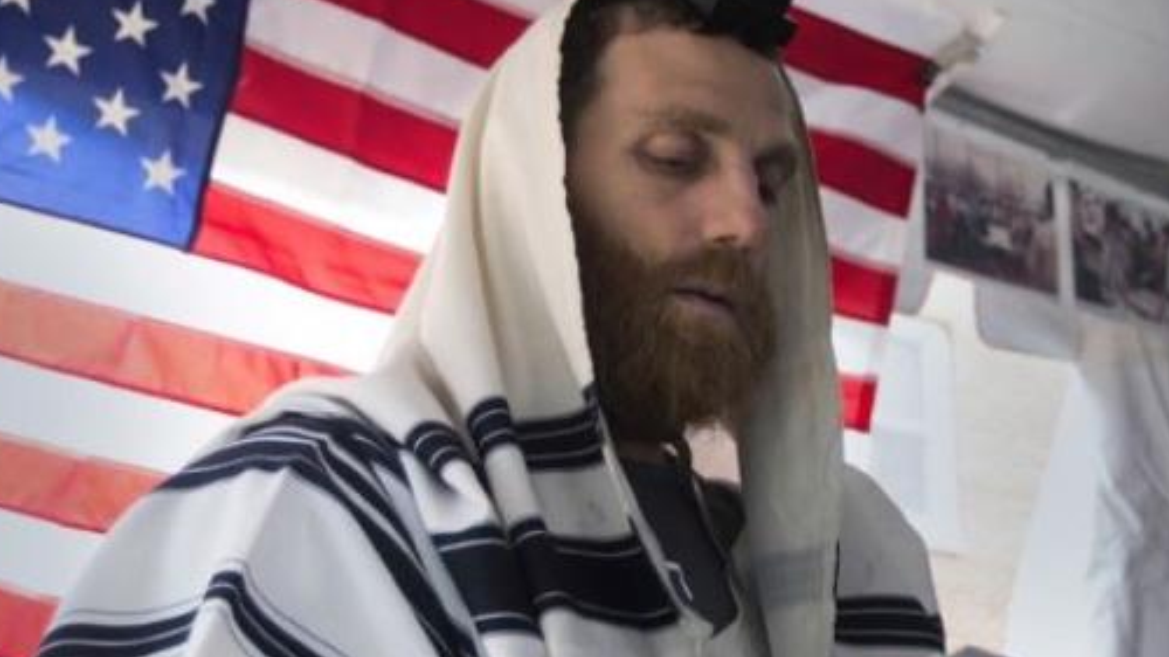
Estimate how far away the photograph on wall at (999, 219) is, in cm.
305.5
